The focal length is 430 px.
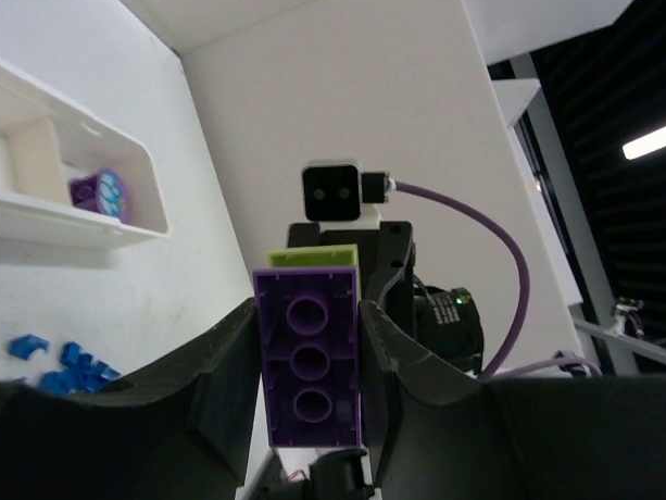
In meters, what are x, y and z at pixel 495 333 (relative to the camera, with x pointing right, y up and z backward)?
(0.300, -0.153, -0.776)

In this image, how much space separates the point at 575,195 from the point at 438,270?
364.7 centimetres

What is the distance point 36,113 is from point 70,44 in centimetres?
20.5

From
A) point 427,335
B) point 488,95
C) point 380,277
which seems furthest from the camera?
point 488,95

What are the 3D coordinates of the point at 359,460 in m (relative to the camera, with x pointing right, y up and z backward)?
(0.031, -0.251, -0.498)

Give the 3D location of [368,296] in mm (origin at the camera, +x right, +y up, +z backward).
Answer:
(18, -24, -216)

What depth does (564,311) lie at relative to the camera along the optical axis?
2.522 ft

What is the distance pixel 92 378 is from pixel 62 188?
145mm

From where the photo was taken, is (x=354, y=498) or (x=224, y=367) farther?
(x=354, y=498)

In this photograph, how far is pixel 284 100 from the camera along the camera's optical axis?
82.4 cm

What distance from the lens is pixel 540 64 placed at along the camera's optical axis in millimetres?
3831

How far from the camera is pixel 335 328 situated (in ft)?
0.444

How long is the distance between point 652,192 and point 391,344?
3.843 m

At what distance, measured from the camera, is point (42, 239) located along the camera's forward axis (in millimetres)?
316

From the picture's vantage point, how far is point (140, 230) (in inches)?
14.08

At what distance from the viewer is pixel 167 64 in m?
0.736

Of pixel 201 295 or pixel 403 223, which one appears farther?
pixel 201 295

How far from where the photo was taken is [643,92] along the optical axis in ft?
9.685

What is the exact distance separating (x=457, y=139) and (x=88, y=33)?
596mm

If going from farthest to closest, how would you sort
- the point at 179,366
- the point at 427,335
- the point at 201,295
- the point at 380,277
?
the point at 201,295 > the point at 427,335 > the point at 380,277 > the point at 179,366

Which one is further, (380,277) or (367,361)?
(380,277)

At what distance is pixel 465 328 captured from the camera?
32.1cm

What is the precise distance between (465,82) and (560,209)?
3.525 meters
